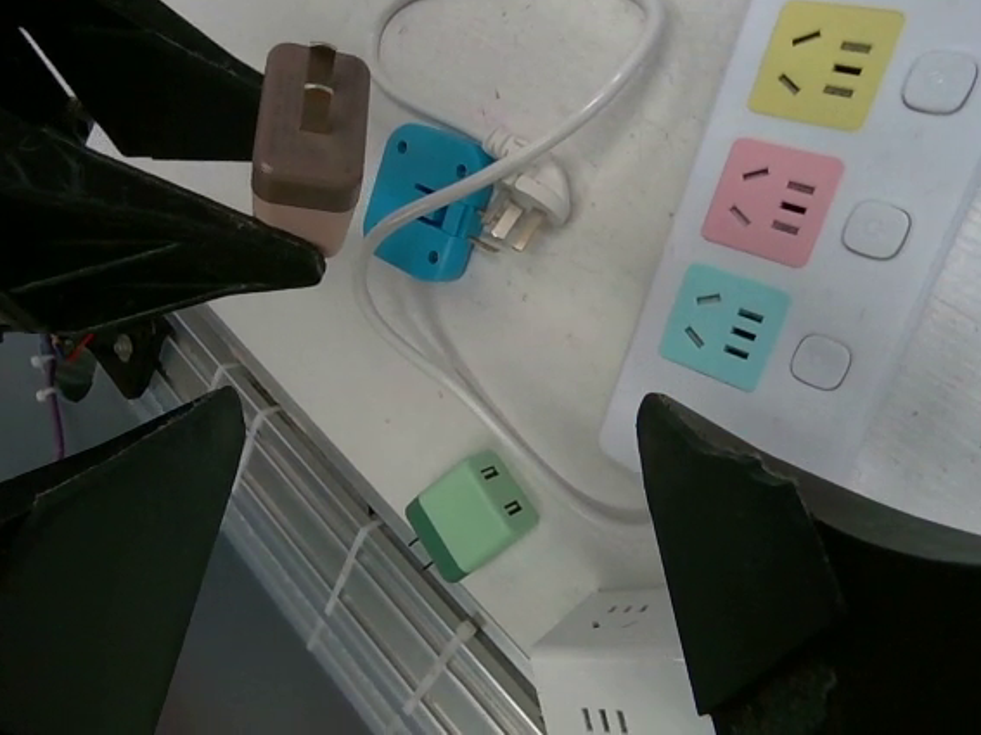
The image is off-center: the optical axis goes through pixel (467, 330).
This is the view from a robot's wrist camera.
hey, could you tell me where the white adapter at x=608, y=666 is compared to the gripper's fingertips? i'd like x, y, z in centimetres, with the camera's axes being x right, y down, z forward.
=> (5.2, 9.3, 7.0)
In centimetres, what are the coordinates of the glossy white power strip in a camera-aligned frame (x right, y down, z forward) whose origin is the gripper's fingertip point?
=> (13.2, -6.3, 3.9)
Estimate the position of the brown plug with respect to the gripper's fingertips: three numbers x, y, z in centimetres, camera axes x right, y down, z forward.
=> (-3.2, -6.6, 1.7)
